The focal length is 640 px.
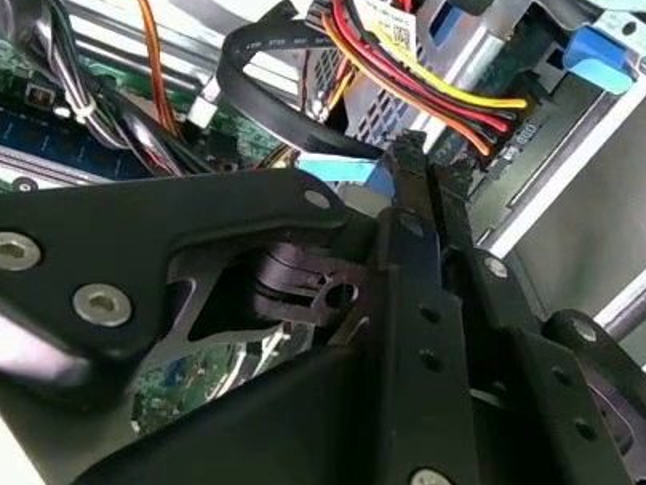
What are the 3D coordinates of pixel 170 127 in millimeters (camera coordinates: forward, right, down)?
(256, -60, -46)

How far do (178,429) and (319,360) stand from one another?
0.022 metres

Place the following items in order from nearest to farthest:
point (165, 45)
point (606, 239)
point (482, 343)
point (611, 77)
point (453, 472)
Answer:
point (453, 472)
point (482, 343)
point (611, 77)
point (606, 239)
point (165, 45)

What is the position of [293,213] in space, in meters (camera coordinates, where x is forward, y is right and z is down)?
(0.104, -0.005, -0.005)

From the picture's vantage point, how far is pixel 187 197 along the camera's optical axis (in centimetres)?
9.6

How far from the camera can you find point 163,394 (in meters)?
0.427

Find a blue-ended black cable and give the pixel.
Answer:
[334,168]

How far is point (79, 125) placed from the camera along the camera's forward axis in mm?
297

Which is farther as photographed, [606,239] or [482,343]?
[606,239]

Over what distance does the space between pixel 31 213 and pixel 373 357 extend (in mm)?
46

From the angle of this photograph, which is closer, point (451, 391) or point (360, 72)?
point (451, 391)

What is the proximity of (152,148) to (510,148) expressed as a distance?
14.7 cm

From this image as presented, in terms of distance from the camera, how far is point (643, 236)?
0.700ft

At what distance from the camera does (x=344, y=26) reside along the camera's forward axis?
154mm

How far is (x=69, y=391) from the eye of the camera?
70 mm

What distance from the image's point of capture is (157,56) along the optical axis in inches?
10.17

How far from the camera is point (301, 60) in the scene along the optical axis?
30.4 centimetres

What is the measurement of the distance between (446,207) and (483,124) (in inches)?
1.24
